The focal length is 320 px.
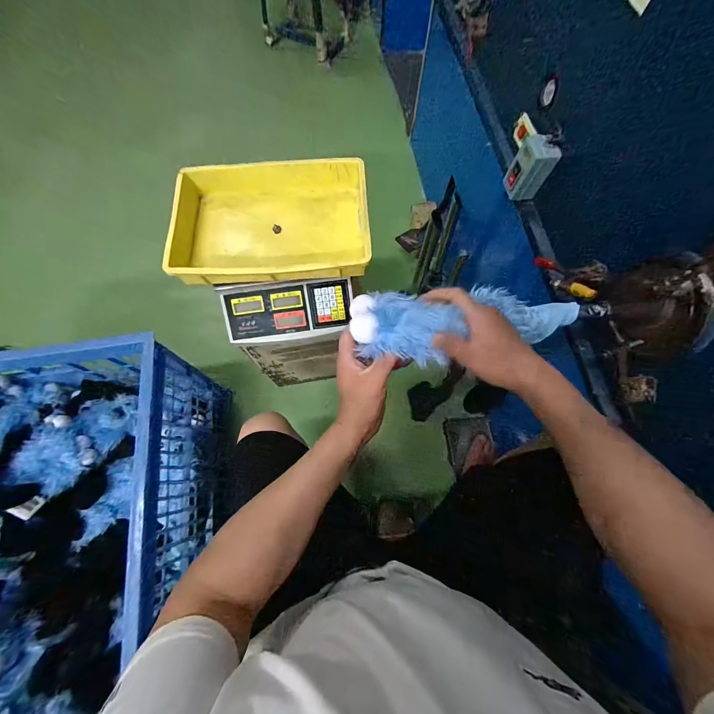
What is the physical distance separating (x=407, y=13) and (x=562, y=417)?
2152 millimetres

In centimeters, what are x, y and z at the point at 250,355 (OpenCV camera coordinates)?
(-25.8, -0.4, 76.5)

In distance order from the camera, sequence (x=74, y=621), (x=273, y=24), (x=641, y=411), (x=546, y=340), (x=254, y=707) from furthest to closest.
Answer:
1. (x=273, y=24)
2. (x=74, y=621)
3. (x=546, y=340)
4. (x=641, y=411)
5. (x=254, y=707)

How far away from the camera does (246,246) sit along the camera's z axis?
2.097ft

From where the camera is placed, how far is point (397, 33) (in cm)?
162.5

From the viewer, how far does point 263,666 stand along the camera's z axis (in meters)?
0.23

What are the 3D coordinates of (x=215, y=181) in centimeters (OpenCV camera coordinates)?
(-29.7, -36.9, 66.4)

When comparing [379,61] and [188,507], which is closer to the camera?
[188,507]

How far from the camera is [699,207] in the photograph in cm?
38.2

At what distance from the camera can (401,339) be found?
343 millimetres

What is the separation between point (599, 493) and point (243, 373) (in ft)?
3.66

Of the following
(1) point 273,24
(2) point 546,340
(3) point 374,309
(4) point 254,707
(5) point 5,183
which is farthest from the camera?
(1) point 273,24

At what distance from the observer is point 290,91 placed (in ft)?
4.36

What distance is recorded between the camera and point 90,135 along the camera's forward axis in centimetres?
101.5

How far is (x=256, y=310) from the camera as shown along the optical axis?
0.64 meters

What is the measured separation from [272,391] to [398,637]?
3.243 ft

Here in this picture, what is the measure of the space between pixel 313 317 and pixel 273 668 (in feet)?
1.71

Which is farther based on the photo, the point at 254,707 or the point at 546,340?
the point at 546,340

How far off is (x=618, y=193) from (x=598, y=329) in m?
0.21

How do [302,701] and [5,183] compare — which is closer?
[302,701]

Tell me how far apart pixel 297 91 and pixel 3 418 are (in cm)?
149.1

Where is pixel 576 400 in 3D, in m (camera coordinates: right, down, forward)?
(0.211, 0.041, 0.303)

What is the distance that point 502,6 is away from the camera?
69.9cm
